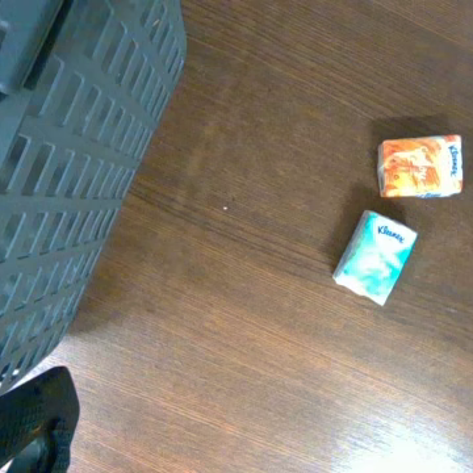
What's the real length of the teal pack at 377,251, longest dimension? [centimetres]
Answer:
~7.5 centimetres
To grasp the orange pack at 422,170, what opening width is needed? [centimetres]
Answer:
~7.8 centimetres
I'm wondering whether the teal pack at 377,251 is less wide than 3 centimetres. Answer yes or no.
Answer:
no
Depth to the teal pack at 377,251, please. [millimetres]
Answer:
~392 millimetres
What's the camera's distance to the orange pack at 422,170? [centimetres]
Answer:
~39.6 centimetres
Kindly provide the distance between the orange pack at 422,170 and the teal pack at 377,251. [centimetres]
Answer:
~8.7 centimetres
